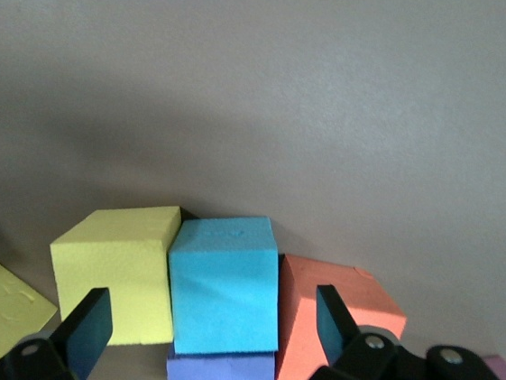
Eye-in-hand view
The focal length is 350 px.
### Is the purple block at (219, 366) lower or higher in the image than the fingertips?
lower

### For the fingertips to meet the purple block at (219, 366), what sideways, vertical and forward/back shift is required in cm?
0.1 right, 5.9 down, 2.8 forward

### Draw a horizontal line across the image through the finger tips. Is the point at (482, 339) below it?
yes

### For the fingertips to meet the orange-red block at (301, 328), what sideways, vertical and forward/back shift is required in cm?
4.7 right, 3.5 down, 2.6 forward

